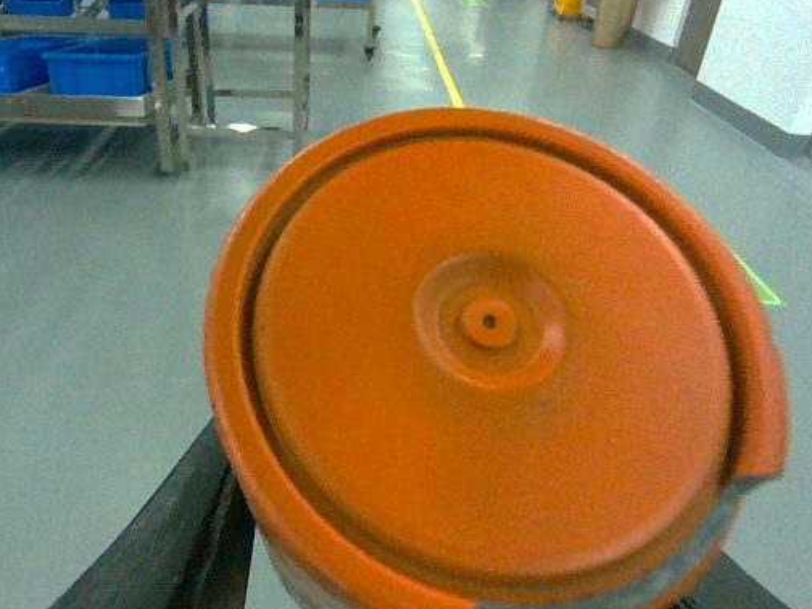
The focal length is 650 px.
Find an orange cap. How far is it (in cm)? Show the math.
Position in the image: (495, 376)
Endpoints: (219, 424), (750, 291)
Apparent span = sqrt((750 - 219)^2 + (424 - 291)^2) = 547 px
Physical span ≈ 5.6 cm
Depth = focal length * physical span / apparent span = 650 * 5.6 / 547 = 6.7 cm
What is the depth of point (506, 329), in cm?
6.5
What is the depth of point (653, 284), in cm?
6.4
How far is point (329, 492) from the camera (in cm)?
6.4
